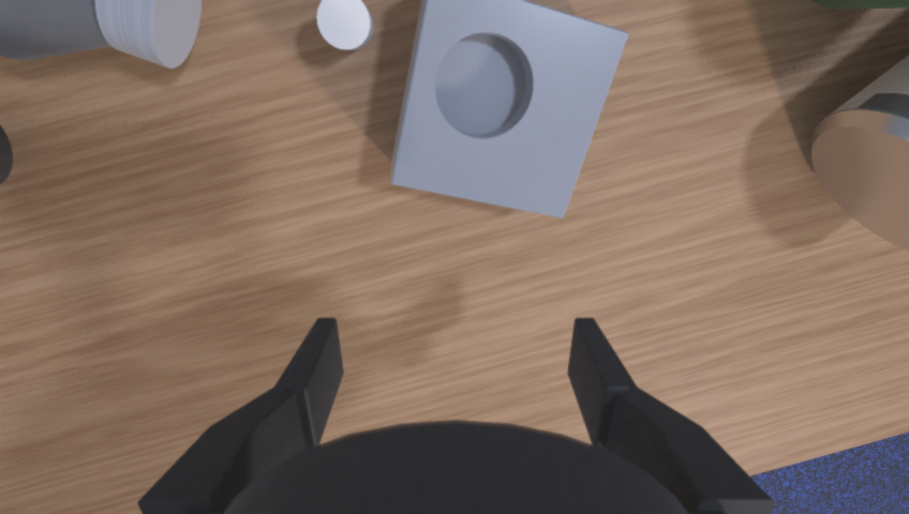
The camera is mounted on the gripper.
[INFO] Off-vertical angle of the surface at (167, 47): 0 degrees
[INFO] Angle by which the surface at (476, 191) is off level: 0 degrees
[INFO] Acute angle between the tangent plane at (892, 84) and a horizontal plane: 79 degrees
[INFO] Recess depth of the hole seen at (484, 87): 0.9 centimetres
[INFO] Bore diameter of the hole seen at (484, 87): 3.1 centimetres
